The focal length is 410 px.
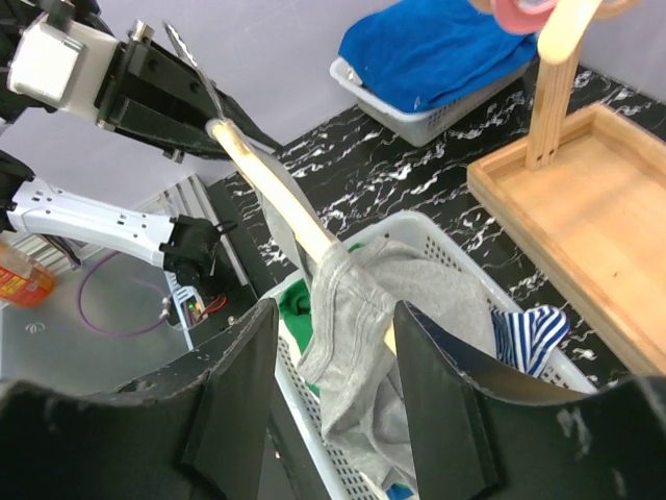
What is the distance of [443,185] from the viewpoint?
69.2 centimetres

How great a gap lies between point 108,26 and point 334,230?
0.482 metres

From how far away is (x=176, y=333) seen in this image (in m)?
0.666

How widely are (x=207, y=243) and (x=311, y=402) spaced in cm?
27.3

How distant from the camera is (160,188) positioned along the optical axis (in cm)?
87.5

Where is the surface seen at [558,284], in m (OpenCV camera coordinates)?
(0.292, 0.040, 0.535)

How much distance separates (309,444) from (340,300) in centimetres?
28.6

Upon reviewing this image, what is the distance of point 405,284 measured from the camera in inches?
15.53

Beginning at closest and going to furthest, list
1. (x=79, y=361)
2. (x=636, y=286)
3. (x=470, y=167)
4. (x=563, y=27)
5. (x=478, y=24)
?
(x=563, y=27), (x=636, y=286), (x=470, y=167), (x=79, y=361), (x=478, y=24)

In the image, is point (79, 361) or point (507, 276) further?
point (79, 361)

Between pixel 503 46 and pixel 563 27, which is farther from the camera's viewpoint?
pixel 503 46

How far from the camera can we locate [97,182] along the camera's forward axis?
80.2 centimetres

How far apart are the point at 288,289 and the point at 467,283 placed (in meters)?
0.213

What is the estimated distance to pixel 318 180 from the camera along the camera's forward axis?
2.546 feet

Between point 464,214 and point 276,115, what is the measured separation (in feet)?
1.499

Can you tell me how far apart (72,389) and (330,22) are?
806mm

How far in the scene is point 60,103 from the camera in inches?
9.77

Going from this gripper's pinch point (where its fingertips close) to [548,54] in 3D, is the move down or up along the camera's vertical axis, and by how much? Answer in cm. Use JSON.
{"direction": "up", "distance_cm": 13.9}

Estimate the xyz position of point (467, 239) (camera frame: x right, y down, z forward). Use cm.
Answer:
(20.0, -2.3, 62.4)

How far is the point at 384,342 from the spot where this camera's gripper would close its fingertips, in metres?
0.060

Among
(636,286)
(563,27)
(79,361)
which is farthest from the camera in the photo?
(79,361)

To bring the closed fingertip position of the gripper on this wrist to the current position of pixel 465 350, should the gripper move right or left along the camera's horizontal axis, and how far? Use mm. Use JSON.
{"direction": "right", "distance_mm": 32}

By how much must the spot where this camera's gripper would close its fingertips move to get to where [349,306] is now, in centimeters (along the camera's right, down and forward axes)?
(0.8, 0.6, 4.8)

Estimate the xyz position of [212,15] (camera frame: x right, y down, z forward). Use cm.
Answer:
(-21.3, -41.0, 69.1)

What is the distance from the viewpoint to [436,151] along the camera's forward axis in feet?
2.426

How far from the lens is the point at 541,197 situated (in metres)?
0.623
